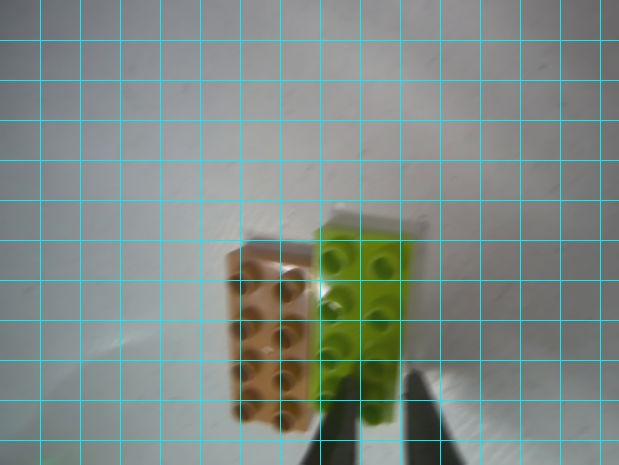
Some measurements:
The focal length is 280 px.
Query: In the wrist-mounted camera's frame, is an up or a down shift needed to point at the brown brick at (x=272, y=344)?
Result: up
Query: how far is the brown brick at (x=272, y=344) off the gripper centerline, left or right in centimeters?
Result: left: 3.2 cm
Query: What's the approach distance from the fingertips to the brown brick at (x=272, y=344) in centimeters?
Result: around 0.6 cm
